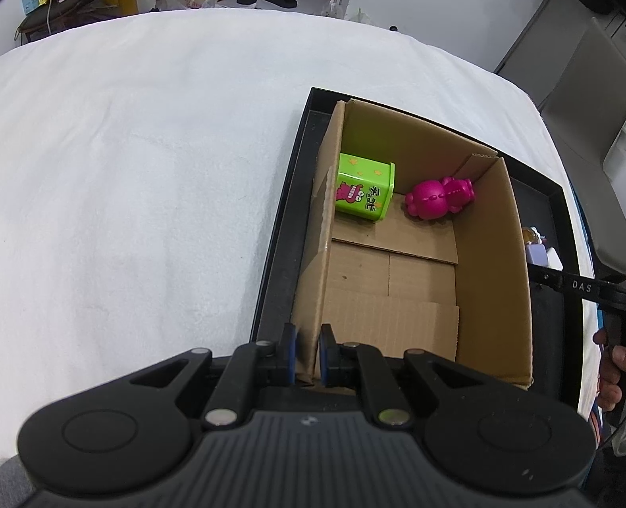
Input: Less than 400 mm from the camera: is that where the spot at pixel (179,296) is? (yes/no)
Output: yes
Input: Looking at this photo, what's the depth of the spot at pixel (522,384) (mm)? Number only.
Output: 152
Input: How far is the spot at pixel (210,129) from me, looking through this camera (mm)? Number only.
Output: 310
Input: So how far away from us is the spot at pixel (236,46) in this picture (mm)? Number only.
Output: 386
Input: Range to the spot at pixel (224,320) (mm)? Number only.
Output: 237
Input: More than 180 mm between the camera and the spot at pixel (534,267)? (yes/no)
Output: yes
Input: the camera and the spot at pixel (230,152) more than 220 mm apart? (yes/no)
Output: yes
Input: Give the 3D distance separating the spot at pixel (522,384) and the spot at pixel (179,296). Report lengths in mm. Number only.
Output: 277
